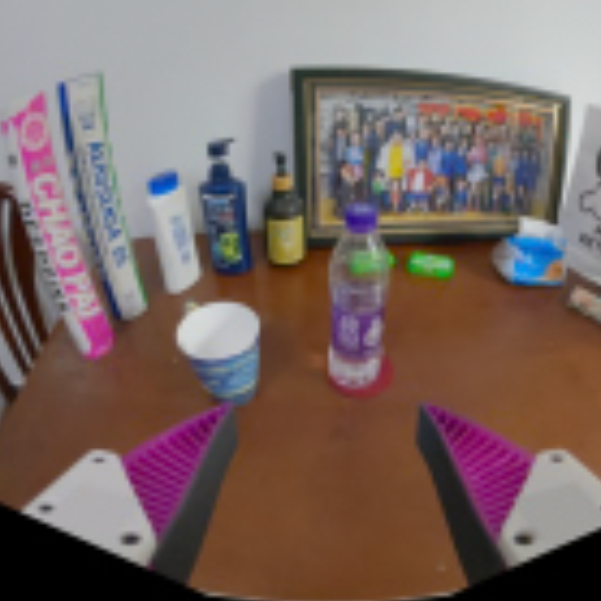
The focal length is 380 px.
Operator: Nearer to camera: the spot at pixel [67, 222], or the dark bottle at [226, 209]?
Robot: spot at pixel [67, 222]
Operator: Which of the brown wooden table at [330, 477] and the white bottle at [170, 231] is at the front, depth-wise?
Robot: brown wooden table
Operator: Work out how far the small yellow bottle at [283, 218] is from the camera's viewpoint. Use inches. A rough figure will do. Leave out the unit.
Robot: 24
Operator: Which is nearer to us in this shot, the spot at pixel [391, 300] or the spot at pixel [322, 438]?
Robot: spot at pixel [322, 438]
